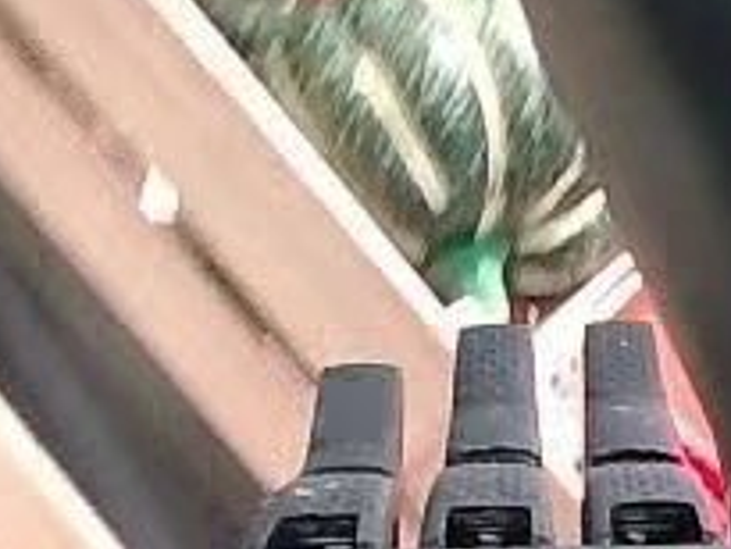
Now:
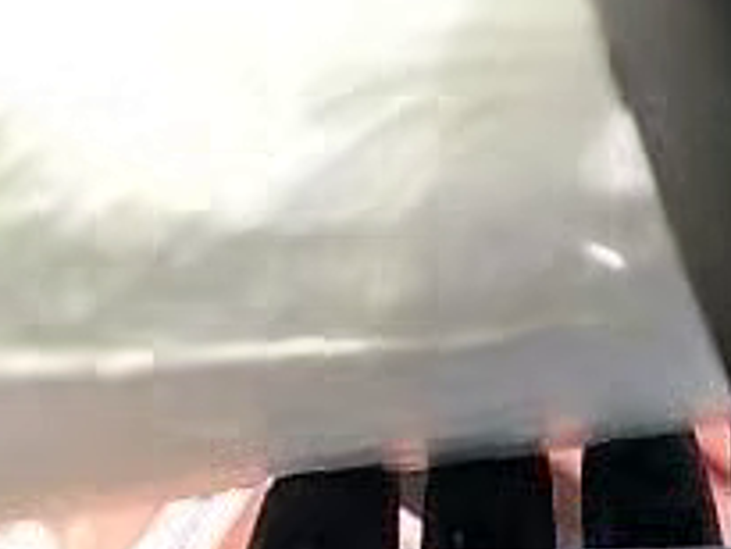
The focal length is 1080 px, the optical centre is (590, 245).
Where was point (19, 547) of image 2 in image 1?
out of view
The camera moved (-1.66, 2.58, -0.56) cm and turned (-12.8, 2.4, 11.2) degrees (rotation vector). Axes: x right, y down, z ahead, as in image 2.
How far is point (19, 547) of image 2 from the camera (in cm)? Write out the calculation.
Match in image 1: out of view, so can't triangulate
Estimated depth ≈ 50.7 cm
